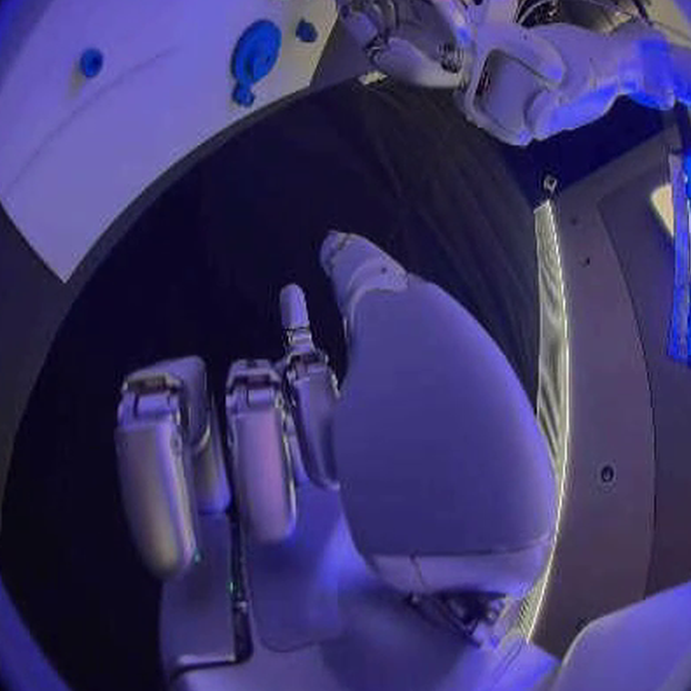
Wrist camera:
If you measured from the camera, would the point at (518, 230) or the point at (490, 216) be closer? Tell me briefly. Answer: Going with the point at (490, 216).
At what distance from the camera does the point at (193, 107) appear? Tell me briefly. Answer: Roughly 15.2 cm.
Say which is more distant from the camera: the point at (539, 203) or the point at (522, 369). Tell me briefly. Answer: Looks like the point at (539, 203).
Estimate the distance from the camera to the point at (296, 83). Tell me briefly. Answer: Around 25.7 cm.
If I drew a straight line from the point at (539, 203) to the point at (296, 83), how long would it be? Tell me briefly. Answer: I'd say 307.8 cm.
What's the range from the camera to the point at (240, 119)? Tell me briefly. Answer: 22.6 cm.
Kindly provide the distance between the point at (522, 369) and the point at (490, 216). Tell me briefly. Answer: About 82.0 cm apart.
